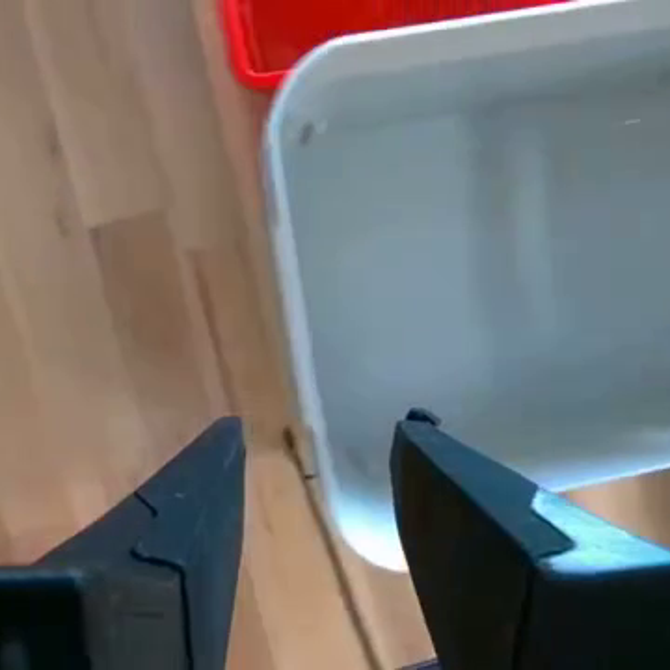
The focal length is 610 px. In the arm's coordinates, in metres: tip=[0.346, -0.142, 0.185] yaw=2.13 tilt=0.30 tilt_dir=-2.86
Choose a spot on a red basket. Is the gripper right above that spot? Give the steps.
Red basket: pixel (276, 28)
Where the gripper would land: (250, 345)
Offset right in the image ≈ 0.012 m
Offset up in the image ≈ 0.151 m
Image right, in the arm's axes = (cos(yaw), sin(yaw)) = (cos(2.13), sin(2.13)) = (-0.531, 0.848)
Image up, in the arm's axes = (-sin(yaw), cos(yaw)) = (-0.848, -0.531)
Move = offset right · image right + offset up · image up = 0.012 · (-0.531, 0.848) + 0.151 · (-0.848, -0.531) = (-0.134, -0.070) m
Target = tip + move = (0.346, -0.142) + (-0.134, -0.070) = (0.212, -0.212) m
Length of the move = √((-0.134)² + (-0.070)²) = 0.151 m
Lined up (within 0.02 m)? 0.151 ≥ 0.02, so no
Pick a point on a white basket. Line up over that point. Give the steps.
White basket: pixel (557, 179)
Where the gripper would land: (250, 345)
Offset right in the image ≈ 0.133 m
Offset up in the image ≈ 0.076 m
Image right, in the arm's axes = (cos(yaw), sin(yaw)) = (cos(2.13), sin(2.13)) = (-0.531, 0.848)
Image up, in the arm's axes = (-sin(yaw), cos(yaw)) = (-0.848, -0.531)
Move = offset right · image right + offset up · image up = 0.133 · (-0.531, 0.848) + 0.076 · (-0.848, -0.531) = (-0.135, 0.072) m
Target = tip + move = (0.346, -0.142) + (-0.135, 0.072) = (0.211, -0.070) m
Length of the move = √((-0.135)² + 0.072²) = 0.153 m
Already lined up (within 0.02 m)? 0.153 ≥ 0.02, so no
